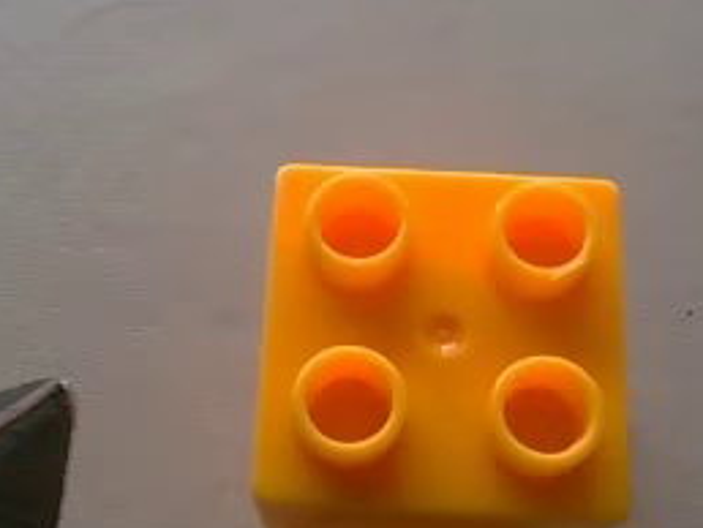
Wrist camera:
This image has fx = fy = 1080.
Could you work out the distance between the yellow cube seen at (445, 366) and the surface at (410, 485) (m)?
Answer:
0.012 m.
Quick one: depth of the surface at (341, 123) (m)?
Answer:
0.151 m.
